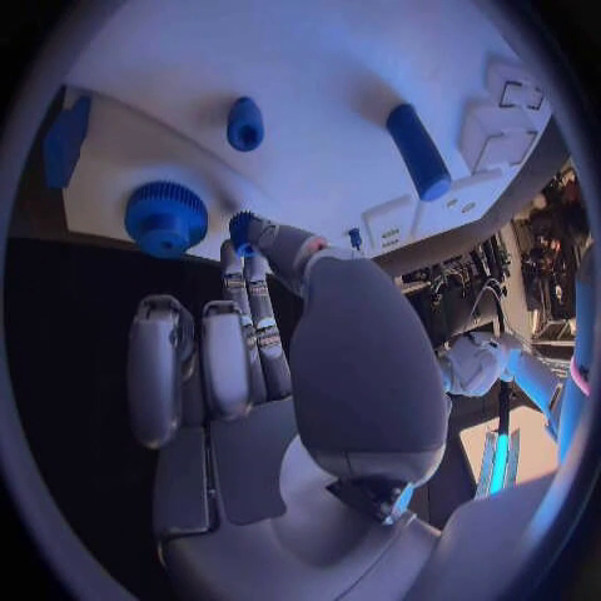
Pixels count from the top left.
> Looking at this photo, what's the depth of the blue gear at x=165, y=219?
It's roughly 82 mm from the lens.
> At which pixel can you see the long blue cylinder, and how far away, in mm?
x=417, y=150, 49 mm
> Locate a short blue peg and estimate the distance from the camera (mm).
x=244, y=123, 42 mm
